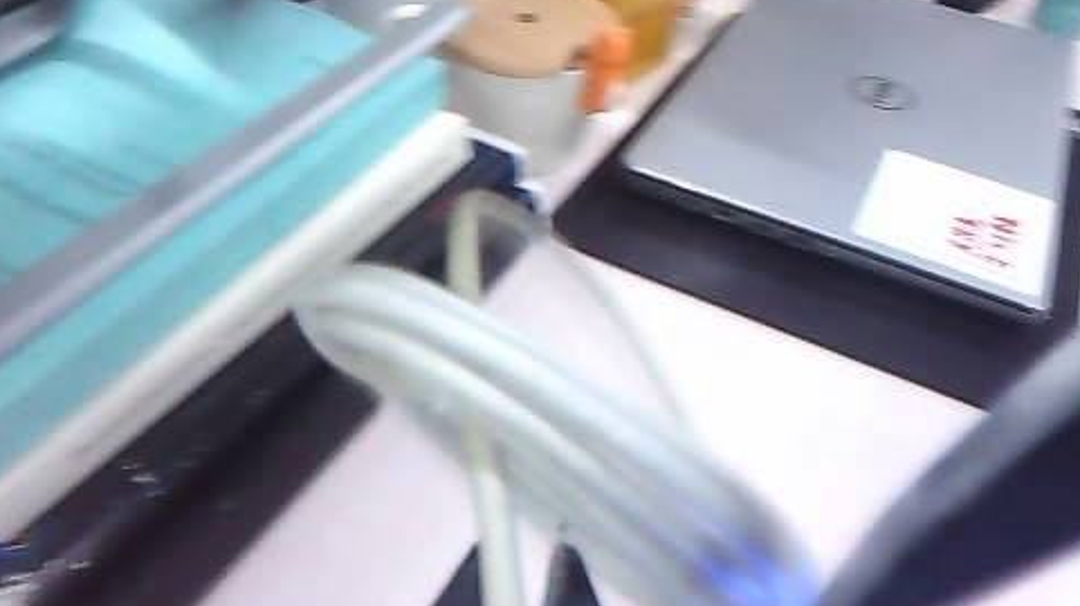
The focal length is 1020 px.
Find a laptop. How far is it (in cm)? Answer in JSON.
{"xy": [876, 129], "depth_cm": 61.1}
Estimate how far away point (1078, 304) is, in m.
0.528
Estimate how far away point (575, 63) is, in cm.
53.5
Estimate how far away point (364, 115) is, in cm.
43.6
